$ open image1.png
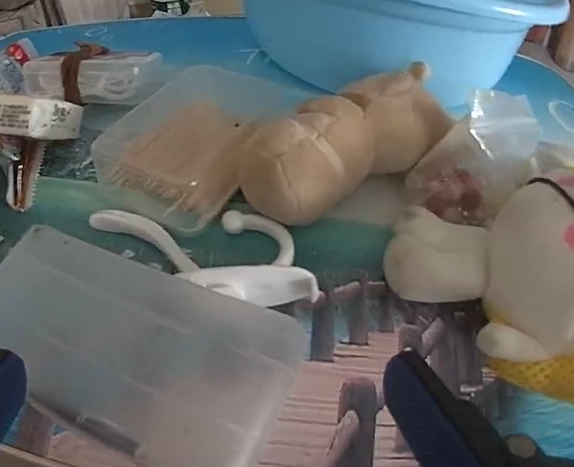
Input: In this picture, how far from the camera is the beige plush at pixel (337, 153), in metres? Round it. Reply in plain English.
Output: The depth is 0.17 metres.
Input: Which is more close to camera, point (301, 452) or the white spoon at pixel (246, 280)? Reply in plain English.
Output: Should be point (301, 452).
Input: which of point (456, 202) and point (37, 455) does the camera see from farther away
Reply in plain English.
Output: The more distant is point (456, 202).
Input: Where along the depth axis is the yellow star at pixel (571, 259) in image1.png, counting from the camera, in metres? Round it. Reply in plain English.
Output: 0.12 metres from the camera.
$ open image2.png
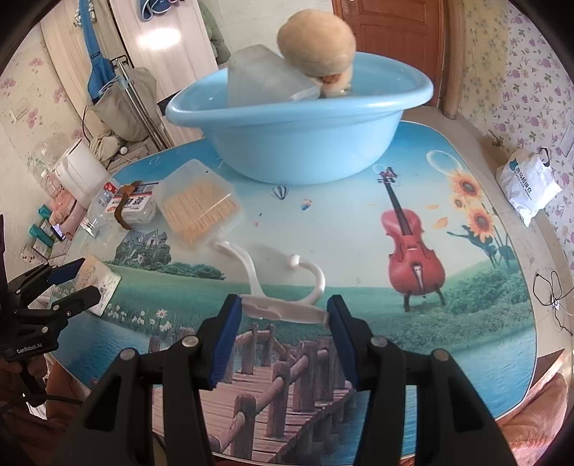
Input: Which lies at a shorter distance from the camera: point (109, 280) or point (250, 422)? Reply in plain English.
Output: Point (250, 422), by the look of it.
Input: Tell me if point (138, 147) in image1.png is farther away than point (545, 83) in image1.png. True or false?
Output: false
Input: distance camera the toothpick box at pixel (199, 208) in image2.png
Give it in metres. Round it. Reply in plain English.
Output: The camera is 0.16 metres from the toothpick box at pixel (199, 208) in image2.png.
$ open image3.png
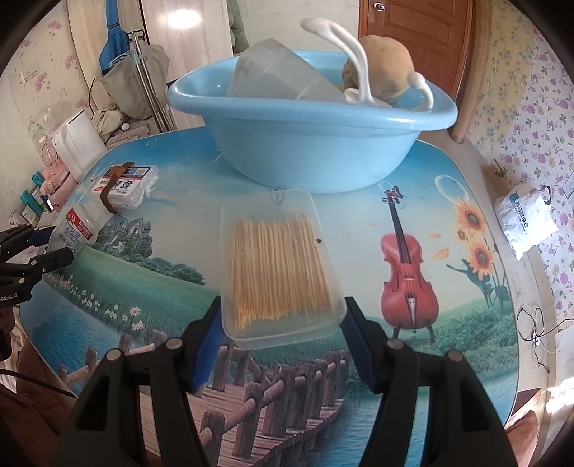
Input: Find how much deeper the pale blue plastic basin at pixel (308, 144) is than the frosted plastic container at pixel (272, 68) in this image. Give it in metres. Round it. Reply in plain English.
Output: Roughly 0.03 metres.
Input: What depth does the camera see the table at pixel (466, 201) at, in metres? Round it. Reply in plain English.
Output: 0.18 metres.
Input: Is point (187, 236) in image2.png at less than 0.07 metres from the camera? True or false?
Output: false
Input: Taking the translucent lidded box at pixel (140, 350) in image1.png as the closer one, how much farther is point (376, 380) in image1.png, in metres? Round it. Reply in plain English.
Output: By about 0.03 metres.
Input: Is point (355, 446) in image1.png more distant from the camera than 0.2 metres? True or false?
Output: false
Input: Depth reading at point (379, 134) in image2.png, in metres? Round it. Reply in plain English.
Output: The depth is 0.14 metres.
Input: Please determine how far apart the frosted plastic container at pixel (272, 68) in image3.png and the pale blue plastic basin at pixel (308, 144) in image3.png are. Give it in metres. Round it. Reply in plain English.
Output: They're about 0.05 metres apart.
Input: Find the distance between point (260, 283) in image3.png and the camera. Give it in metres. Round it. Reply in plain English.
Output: It's roughly 0.13 metres from the lens.
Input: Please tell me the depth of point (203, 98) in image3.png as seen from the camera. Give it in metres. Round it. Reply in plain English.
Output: The depth is 0.09 metres.
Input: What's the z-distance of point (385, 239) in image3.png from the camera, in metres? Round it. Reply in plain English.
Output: 0.15 metres, roughly.
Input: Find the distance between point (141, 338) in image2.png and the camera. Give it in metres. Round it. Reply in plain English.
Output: I'd say 0.14 metres.
